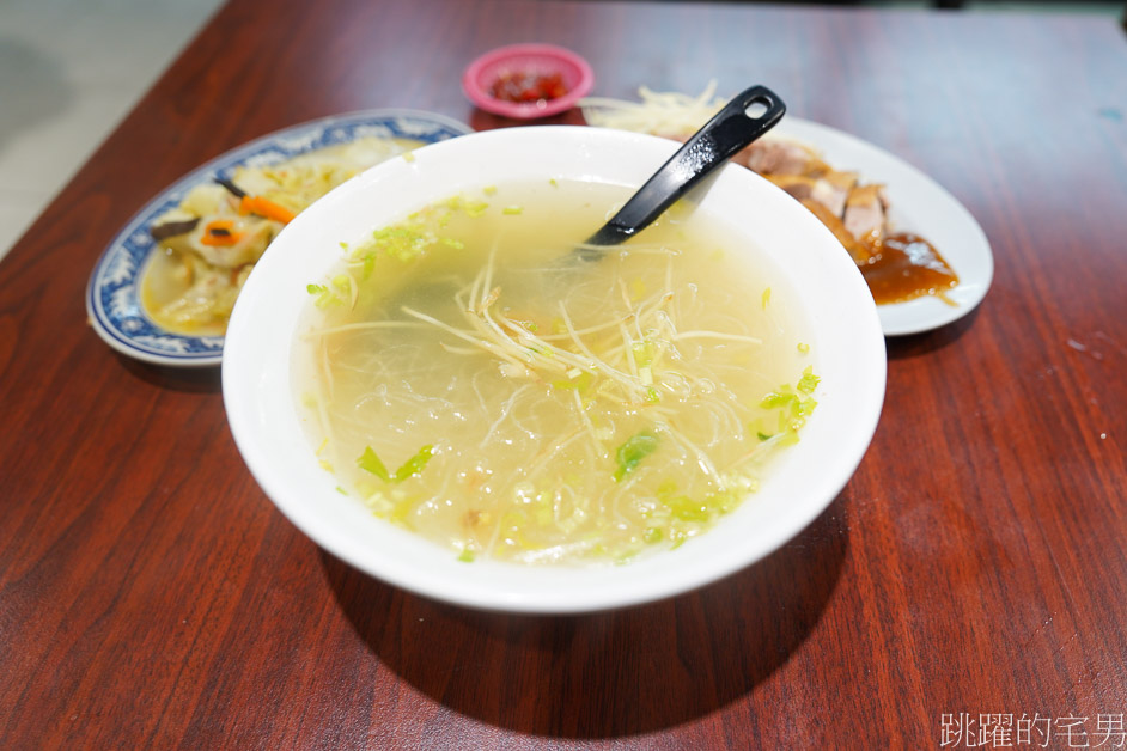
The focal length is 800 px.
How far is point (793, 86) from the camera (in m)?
0.468
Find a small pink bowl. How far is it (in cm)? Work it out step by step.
Position in the image: (531, 66)
Edges: (462, 81), (594, 75)
Size in pixels = √((594 − 462)² + (81 − 75)²) = 132 px
True size ≈ 7.7 cm
Depth = focal length × true size / size in pixels = 800 × 7.7 / 132 = 46.7 cm
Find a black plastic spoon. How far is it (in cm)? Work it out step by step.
Position in the image: (690, 165)
Edges: (583, 258), (774, 93)
Size in pixels = √((774 − 583)² + (258 − 93)²) = 252 px
True size ≈ 9.3 cm
Depth = focal length × true size / size in pixels = 800 × 9.3 / 252 = 29.5 cm
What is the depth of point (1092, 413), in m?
0.306
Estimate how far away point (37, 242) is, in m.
0.379
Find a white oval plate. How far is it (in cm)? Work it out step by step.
Position in the image: (140, 245)
Edges: (93, 328), (431, 113)
Size in pixels = √((431 − 93)² + (328 − 113)²) = 401 px
True size ≈ 17.8 cm
Depth = focal length × true size / size in pixels = 800 × 17.8 / 401 = 35.5 cm
